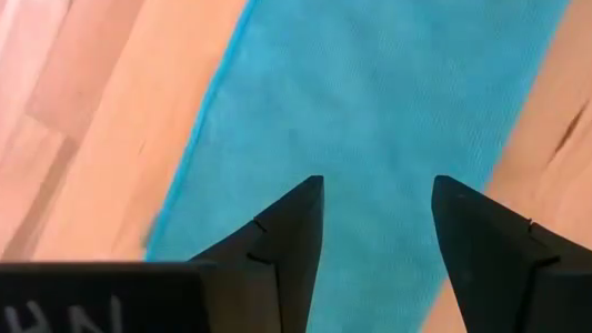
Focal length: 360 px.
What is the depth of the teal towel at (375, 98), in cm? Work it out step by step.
Actual size ≈ 15.1 cm
Opposite edges: (234, 36), (499, 153)
Size in pixels = √((499 - 234)² + (153 - 36)²) = 290 px
Distance = focal length · actual size / size in pixels = 360 · 15.1 / 290 = 18.7 cm
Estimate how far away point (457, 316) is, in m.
0.171
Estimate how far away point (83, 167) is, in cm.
21.3
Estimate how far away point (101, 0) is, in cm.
21.6
